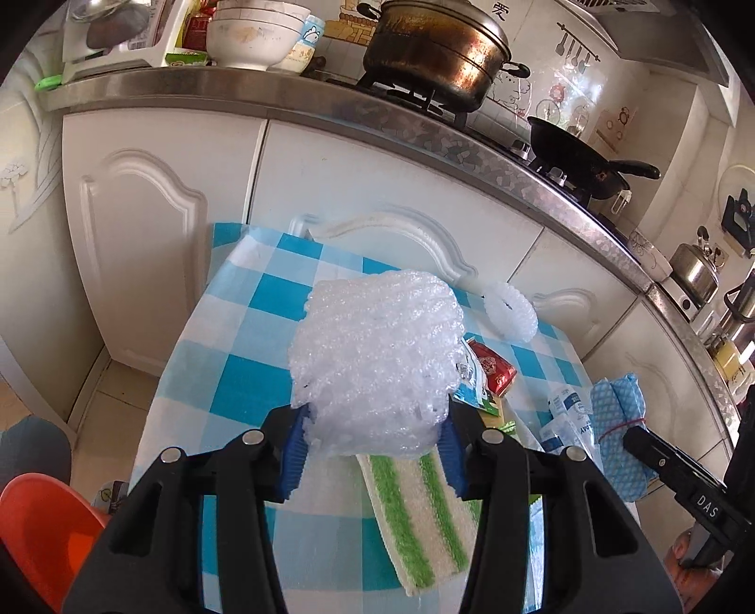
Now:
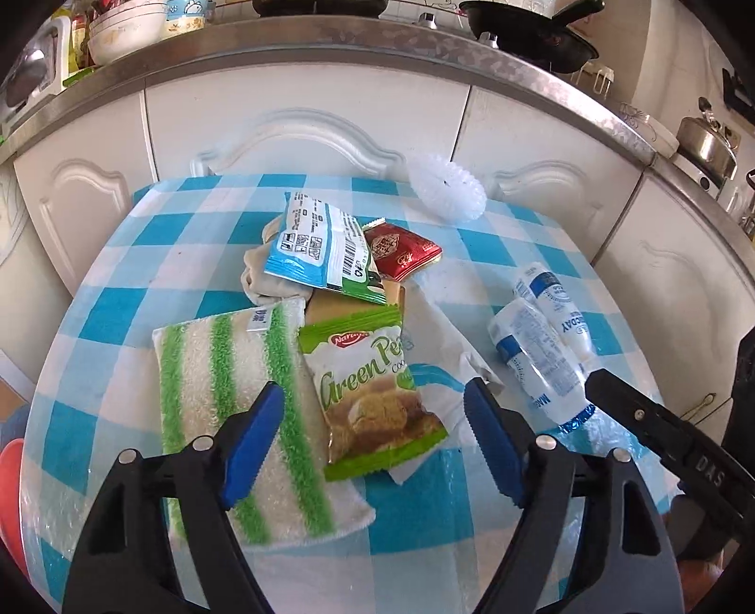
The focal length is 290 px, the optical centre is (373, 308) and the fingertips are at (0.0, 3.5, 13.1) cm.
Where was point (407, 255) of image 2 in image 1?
[501, 377]
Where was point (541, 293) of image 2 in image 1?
[570, 407]
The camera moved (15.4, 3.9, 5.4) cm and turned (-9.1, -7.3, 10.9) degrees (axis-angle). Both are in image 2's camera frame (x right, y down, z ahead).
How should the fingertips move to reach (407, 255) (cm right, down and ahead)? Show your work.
In image 1: (501, 377)
Lens distortion: too large to triangulate
Depth ≈ 21.3 cm
Right of the camera = (x - centre x) · depth / focal length = (407 - 373) · 21.3 / 290 = 2.5 cm
Down from the camera = (y - centre y) · depth / focal length = (255 - 308) · 21.3 / 290 = -3.9 cm
From the fingertips = (right, down, depth) - fingertips = (2.5, -3.9, 21.3) - (0.0, 3.5, 13.1) = (2.5, -7.4, 8.2) cm
Would closing now pinch that exact spot? no
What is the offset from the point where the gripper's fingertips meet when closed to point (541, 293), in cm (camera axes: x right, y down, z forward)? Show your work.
In image 1: (570, 407)
Lens distortion: too large to triangulate
Depth ≈ 19.7 cm
Right of the camera ≈ 13.0 cm
Down from the camera ≈ -1.2 cm
From the fingertips = (right, down, depth) - fingertips = (13.0, -1.2, 19.7) - (0.0, 3.5, 13.1) = (13.0, -4.7, 6.6) cm
Would closing now pinch that exact spot? no
